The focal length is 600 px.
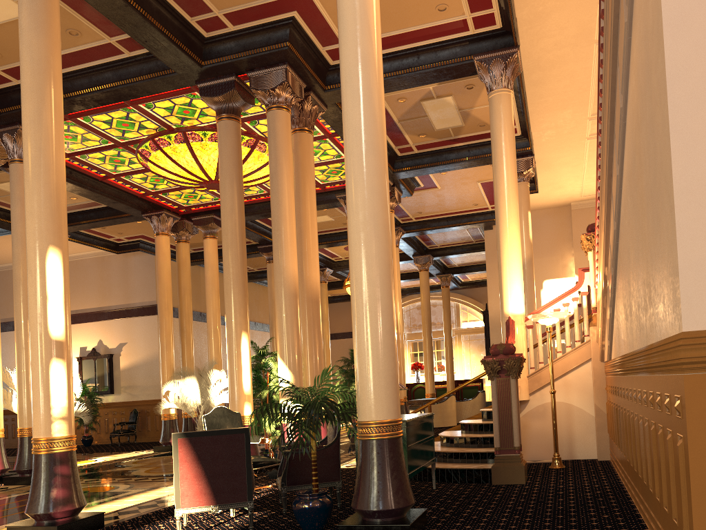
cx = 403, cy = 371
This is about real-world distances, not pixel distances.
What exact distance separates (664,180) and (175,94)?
901 centimetres

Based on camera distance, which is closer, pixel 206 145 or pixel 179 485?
pixel 179 485

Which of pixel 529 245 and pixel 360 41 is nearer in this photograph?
pixel 360 41

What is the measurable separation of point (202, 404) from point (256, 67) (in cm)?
884

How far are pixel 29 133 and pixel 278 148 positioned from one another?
3667mm

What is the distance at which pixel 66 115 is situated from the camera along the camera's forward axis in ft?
33.4

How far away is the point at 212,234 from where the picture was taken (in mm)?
15427

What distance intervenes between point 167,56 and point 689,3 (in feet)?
24.6

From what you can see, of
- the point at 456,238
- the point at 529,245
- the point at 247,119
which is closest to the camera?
the point at 247,119

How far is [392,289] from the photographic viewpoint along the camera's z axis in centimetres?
480

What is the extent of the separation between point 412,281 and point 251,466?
23.8 metres

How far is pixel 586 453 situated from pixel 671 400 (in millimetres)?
5463

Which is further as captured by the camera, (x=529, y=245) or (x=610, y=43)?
(x=529, y=245)

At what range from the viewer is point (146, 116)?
10335 mm

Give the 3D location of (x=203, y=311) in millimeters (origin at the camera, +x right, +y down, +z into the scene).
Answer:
(-7082, -2163, 21511)

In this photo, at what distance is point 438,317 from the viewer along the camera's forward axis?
99.5ft

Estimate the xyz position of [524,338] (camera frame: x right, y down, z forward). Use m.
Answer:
(1.78, -0.48, 8.63)

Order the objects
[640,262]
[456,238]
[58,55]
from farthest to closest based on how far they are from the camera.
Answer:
1. [456,238]
2. [58,55]
3. [640,262]

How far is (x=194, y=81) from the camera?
886cm

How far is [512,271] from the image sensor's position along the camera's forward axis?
28.2ft

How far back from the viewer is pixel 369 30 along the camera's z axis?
4.77 m

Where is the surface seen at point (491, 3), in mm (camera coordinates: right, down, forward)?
(1155, -4906, 7997)

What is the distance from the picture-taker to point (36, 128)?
5.59m
